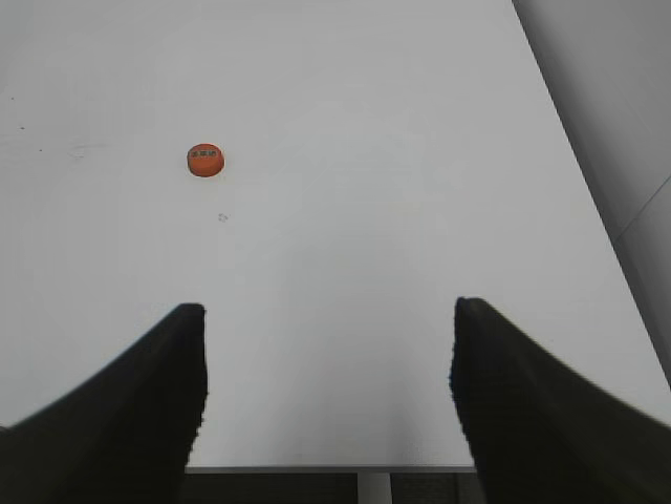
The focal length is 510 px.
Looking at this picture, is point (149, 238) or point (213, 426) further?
point (149, 238)

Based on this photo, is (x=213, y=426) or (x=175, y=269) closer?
(x=213, y=426)

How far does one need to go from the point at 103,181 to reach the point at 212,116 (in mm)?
110

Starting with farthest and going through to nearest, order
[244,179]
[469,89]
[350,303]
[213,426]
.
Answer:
[469,89], [244,179], [350,303], [213,426]

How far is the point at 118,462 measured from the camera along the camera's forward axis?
0.073 meters

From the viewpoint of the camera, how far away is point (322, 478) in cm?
32.6

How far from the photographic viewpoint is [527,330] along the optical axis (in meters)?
0.359

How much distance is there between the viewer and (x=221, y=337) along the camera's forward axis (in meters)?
0.341

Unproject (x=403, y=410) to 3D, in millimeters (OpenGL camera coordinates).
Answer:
(41, -110, -323)

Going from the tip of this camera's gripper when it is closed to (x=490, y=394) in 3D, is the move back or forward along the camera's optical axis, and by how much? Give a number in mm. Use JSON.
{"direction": "back", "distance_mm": 23}

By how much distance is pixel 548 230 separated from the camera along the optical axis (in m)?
0.410

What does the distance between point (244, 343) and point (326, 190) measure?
144 millimetres

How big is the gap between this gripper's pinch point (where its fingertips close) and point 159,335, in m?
0.040

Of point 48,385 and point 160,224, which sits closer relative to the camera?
point 48,385

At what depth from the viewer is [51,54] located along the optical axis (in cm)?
49.8

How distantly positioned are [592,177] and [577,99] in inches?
3.60

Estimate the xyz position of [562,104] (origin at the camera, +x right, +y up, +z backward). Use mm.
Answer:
(242, 139, -560)

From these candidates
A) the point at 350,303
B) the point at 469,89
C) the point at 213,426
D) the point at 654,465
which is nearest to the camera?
the point at 654,465

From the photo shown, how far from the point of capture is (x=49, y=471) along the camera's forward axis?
2.40 inches

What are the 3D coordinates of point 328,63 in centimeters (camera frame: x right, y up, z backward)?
(-0.9, 17.0, -51.5)

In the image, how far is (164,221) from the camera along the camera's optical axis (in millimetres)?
393

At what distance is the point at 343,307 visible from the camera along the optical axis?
1.180 feet

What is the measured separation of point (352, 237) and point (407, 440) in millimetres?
149

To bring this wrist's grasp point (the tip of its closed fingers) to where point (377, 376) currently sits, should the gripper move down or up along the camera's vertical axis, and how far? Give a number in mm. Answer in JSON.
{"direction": "down", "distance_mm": 67}

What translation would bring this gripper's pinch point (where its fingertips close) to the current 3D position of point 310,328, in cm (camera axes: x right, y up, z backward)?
(-1.7, -3.9, -22.8)

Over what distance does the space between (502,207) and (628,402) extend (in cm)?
16.5

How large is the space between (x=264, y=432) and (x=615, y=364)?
0.237 m
